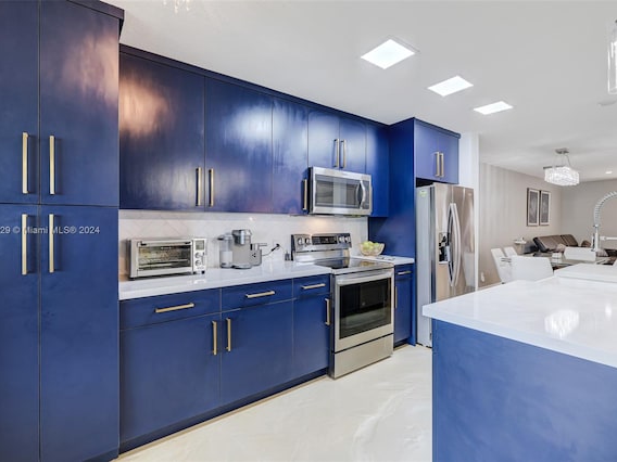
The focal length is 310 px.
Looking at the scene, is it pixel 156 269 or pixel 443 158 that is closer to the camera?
pixel 156 269

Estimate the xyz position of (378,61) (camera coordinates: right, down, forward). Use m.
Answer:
(0.48, -1.17, 2.16)

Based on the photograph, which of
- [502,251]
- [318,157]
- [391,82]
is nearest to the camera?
[391,82]

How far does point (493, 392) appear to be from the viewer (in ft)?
3.77

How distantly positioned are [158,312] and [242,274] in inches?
23.1

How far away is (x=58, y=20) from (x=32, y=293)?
4.21ft

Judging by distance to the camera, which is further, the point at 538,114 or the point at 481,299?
the point at 538,114

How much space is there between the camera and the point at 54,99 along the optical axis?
4.84 feet

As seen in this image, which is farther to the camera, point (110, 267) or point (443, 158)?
point (443, 158)

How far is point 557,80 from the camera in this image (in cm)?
249

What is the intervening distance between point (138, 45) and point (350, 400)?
109 inches

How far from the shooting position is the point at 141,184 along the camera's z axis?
6.64ft

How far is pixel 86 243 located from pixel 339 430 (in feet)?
5.82

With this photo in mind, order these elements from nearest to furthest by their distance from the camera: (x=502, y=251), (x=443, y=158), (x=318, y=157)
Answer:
(x=318, y=157), (x=443, y=158), (x=502, y=251)

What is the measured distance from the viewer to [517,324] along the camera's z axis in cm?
108

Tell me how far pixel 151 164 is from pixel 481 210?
5975 mm

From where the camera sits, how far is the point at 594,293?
60.6 inches

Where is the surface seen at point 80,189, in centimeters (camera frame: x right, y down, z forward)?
(-112, -21, 154)

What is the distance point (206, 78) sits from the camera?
7.47 feet

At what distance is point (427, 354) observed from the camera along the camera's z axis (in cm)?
305

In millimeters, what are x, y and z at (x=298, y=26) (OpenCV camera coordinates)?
(-58, -1159, 1774)

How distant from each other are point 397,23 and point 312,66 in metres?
0.66

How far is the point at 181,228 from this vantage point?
243 centimetres
